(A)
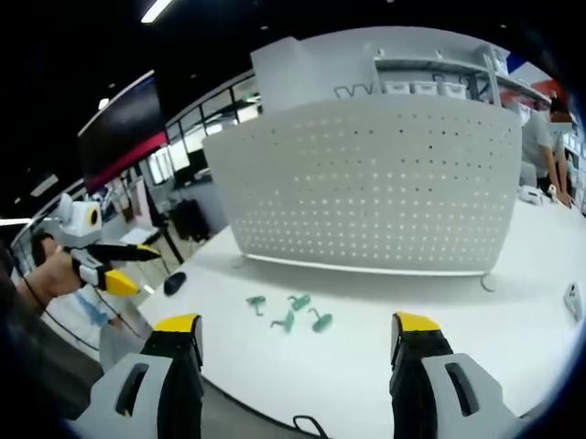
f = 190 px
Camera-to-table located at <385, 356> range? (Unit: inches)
~9.5 inches
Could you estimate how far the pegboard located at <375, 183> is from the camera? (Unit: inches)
~12.6 inches
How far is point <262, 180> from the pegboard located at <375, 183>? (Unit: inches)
~9.3 inches
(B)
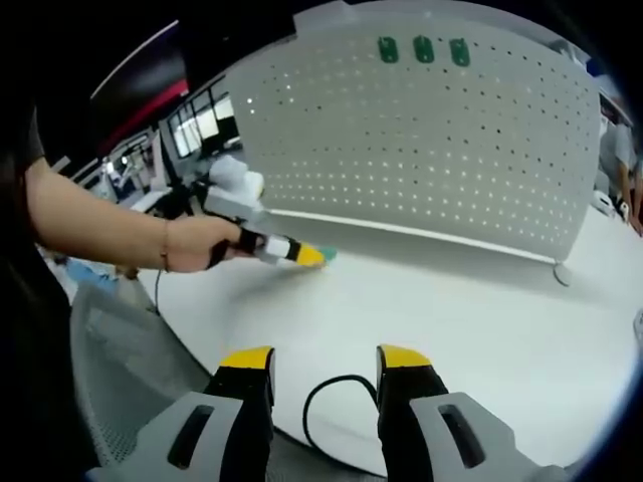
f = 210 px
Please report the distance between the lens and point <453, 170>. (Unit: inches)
~10.3 inches
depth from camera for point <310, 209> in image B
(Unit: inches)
~18.0 inches
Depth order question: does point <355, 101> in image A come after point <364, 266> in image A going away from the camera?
nope
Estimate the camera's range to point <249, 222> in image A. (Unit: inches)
~19.7 inches
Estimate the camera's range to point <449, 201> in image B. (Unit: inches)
~11.7 inches
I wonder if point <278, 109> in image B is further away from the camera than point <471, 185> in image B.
yep
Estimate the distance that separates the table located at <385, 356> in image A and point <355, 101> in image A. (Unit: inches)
~16.6 inches
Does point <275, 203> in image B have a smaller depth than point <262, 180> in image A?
nope
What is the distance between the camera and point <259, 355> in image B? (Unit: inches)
~3.5 inches
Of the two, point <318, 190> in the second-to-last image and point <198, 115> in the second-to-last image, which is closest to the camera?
point <318, 190> in the second-to-last image
